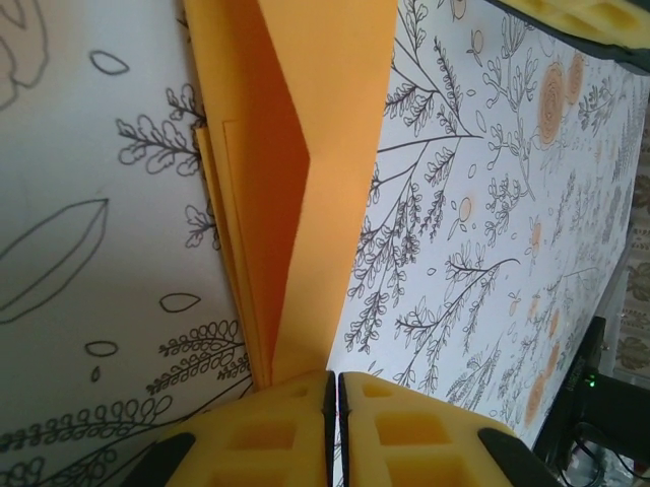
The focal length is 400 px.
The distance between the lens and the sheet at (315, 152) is 67 mm.
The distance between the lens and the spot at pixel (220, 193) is 68 mm.
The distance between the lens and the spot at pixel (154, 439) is 68 mm.
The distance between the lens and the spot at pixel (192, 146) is 63 mm.
